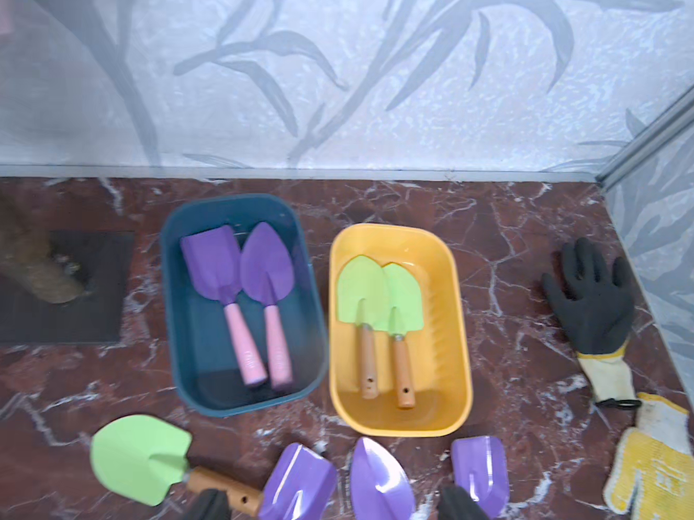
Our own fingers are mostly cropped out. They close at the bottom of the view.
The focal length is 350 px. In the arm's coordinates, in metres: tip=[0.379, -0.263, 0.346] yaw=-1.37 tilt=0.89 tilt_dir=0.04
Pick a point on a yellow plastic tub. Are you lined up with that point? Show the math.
Yellow plastic tub: pixel (439, 343)
Where the gripper would land if lowered straight down: (276, 477)
Gap right in the image ≈ 0.209 m
Gap up in the image ≈ 0.151 m
Image right, in the arm's axes = (cos(yaw), sin(yaw)) = (cos(-1.37), sin(-1.37)) = (0.199, -0.980)
Image up, in the arm's axes = (-sin(yaw), cos(yaw)) = (0.980, 0.199)
Move = gap right × image right + gap up × image up = 0.209 × (0.199, -0.980) + 0.151 × (0.980, 0.199) = (0.190, -0.175) m
New position = tip + move = (0.379, -0.263) + (0.190, -0.175) = (0.569, -0.438) m
Distance to move = √(0.190² + (-0.175)²) = 0.258 m
Lined up (within 0.02 m)? 0.258 ≥ 0.02, so no
